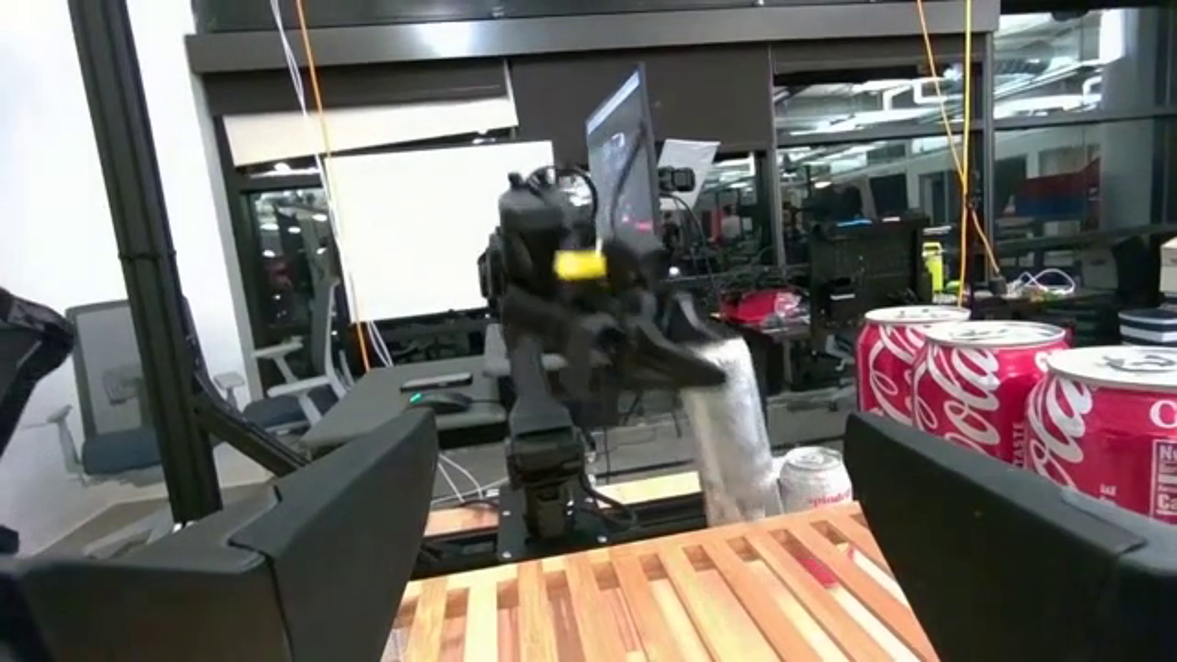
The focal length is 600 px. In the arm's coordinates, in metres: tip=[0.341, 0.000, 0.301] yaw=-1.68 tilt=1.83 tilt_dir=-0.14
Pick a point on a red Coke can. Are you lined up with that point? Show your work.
Red Coke can: pixel (1100, 407)
Where the gripper would land if lowered straight down: below the picture
Offset right in the picture ≈ 0.146 m
Offset up in the picture ≈ 0.075 m
Picture right, in the arm's axes = (cos(yaw), sin(yaw)) = (cos(-1.68), sin(-1.68)) = (-0.109, -0.994)
Picture up, in the arm's axes = (-sin(yaw), cos(yaw)) = (0.994, -0.109)
Move = offset right * picture right + offset up * picture up = 0.146 * (-0.109, -0.994) + 0.075 * (0.994, -0.109) = (0.059, -0.153) m
Target = tip + move = (0.341, 0.000) + (0.059, -0.153) = (0.400, -0.153) m
Distance to move = sqrt(0.059^2 + (-0.153)^2) = 0.164 m
Lined up (within 0.02 m)? 0.164 >= 0.02, so no
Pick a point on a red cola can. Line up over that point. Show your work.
Red cola can: pixel (982, 357)
Where the gripper would land if lowered straight down: below the picture
Offset right in the picture ≈ 0.151 m
Offset up in the picture ≈ 0.141 m
Picture right, in the arm's axes = (cos(yaw), sin(yaw)) = (cos(-1.68), sin(-1.68)) = (-0.109, -0.994)
Picture up, in the arm's axes = (-sin(yaw), cos(yaw)) = (0.994, -0.109)
Move = offset right * picture right + offset up * picture up = 0.151 * (-0.109, -0.994) + 0.141 * (0.994, -0.109) = (0.124, -0.165) m
Target = tip + move = (0.341, 0.000) + (0.124, -0.165) = (0.465, -0.165) m
Distance to move = sqrt(0.124^2 + (-0.165)^2) = 0.206 m
Lined up to begin with (within 0.02 m)? 0.206 >= 0.02, so no
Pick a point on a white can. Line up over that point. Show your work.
White can: pixel (815, 479)
Where the gripper would land if lowered straight down: below the picture
Offset right in the picture ≈ 0.153 m
Offset up in the picture ≈ 0.365 m
Picture right, in the arm's axes = (cos(yaw), sin(yaw)) = (cos(-1.68), sin(-1.68)) = (-0.109, -0.994)
Picture up, in the arm's axes = (-sin(yaw), cos(yaw)) = (0.994, -0.109)
Move = offset right * picture right + offset up * picture up = 0.153 * (-0.109, -0.994) + 0.365 * (0.994, -0.109) = (0.346, -0.192) m
Target = tip + move = (0.341, 0.000) + (0.346, -0.192) = (0.687, -0.192) m
Distance to move = sqrt(0.346^2 + (-0.192)^2) = 0.396 m
Lined up to begin with (within 0.02 m)? 0.396 >= 0.02, so no
